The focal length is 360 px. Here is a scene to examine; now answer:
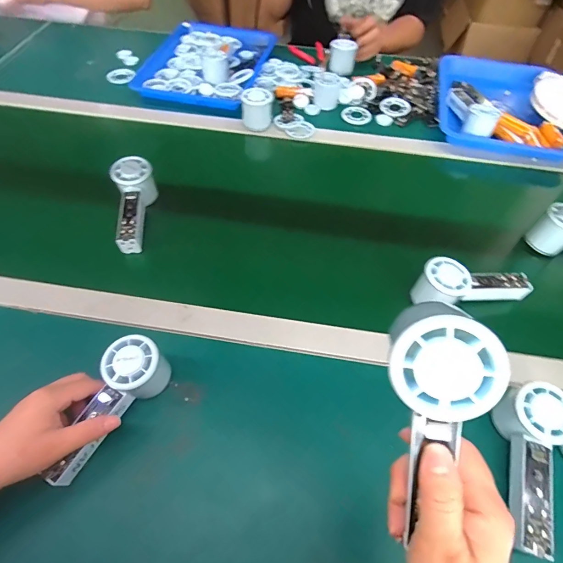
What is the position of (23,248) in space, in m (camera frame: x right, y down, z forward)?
(-0.894, -0.115, 1.263)

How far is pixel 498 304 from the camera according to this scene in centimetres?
51.0

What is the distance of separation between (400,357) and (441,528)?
0.093 metres

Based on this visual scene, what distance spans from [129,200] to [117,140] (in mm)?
530

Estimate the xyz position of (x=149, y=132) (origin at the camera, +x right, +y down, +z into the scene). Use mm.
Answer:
(-356, -401, 981)

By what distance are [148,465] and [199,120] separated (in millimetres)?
641

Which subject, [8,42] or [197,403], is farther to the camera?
[8,42]

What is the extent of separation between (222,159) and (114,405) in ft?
2.014

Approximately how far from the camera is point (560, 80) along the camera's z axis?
2.524ft

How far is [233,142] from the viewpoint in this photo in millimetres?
791

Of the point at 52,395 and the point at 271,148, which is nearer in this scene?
the point at 52,395

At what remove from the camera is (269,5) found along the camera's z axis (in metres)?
0.939

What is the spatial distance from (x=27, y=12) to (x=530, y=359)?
1274mm

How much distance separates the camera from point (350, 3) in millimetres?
978

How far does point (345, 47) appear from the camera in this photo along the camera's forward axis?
813 millimetres

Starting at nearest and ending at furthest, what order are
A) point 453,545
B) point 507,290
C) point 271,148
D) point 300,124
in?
point 453,545 < point 507,290 < point 300,124 < point 271,148

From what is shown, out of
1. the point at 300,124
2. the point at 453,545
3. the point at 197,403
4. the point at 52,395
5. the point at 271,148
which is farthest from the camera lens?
the point at 271,148

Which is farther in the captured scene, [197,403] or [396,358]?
[197,403]

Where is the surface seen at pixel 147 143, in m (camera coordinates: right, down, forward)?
(-0.375, -0.385, 1.018)

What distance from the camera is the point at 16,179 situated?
3.316 ft

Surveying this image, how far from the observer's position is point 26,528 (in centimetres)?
34.0

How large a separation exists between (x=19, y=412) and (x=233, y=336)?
22.6 centimetres

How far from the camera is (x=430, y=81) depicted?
0.815m
